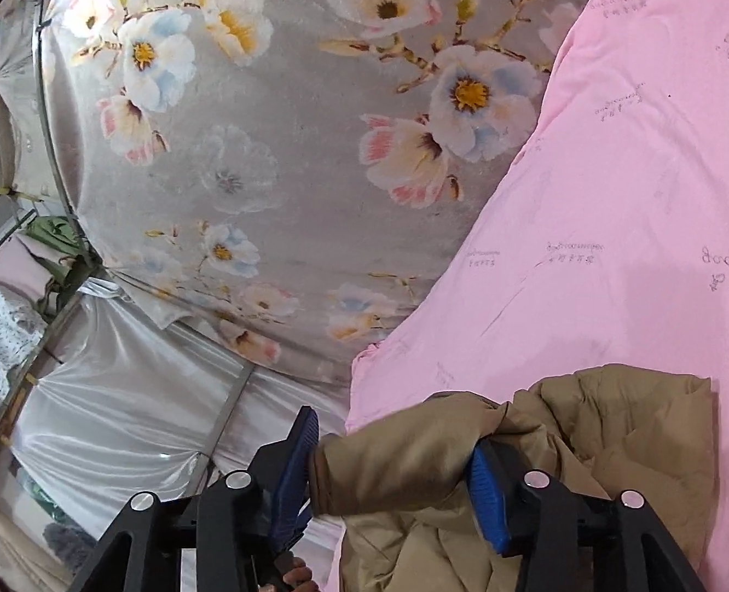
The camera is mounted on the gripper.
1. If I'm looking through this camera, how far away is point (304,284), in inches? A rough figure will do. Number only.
34
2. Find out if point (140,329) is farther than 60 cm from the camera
Yes
